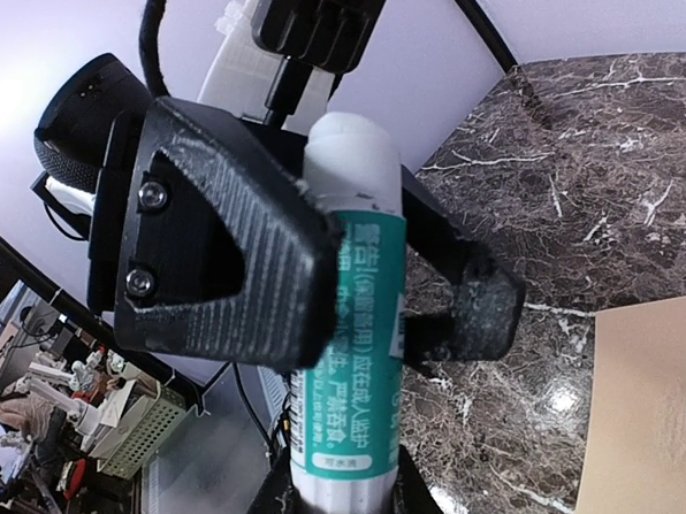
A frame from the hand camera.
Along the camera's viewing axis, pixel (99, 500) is 2.48 meters out.
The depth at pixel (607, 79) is 0.50 meters.
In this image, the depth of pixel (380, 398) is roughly 0.07 meters.
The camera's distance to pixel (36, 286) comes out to 0.57 meters.
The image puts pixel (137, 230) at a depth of 0.09 meters.
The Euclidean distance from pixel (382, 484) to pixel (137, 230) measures 0.08 meters.
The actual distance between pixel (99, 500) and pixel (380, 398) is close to 3.79 meters.
